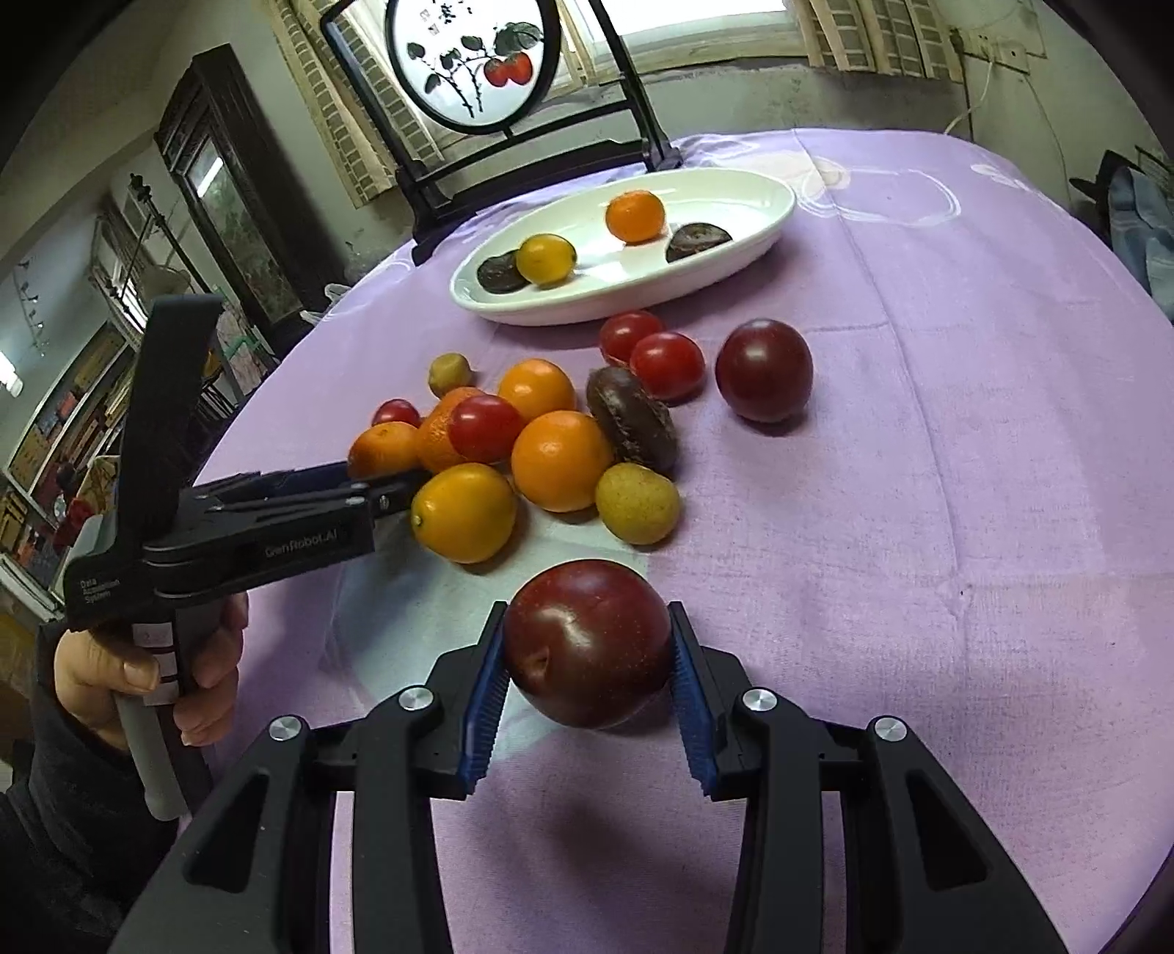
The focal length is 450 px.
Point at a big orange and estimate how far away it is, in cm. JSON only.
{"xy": [560, 459], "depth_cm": 15.2}
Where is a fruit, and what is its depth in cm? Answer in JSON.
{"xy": [588, 634], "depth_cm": 9.3}
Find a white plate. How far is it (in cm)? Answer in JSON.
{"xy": [605, 260], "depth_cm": 29.6}
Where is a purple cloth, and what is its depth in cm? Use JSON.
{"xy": [952, 555], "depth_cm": 10.7}
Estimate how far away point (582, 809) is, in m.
0.11
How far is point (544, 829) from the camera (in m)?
0.10
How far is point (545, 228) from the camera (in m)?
0.36
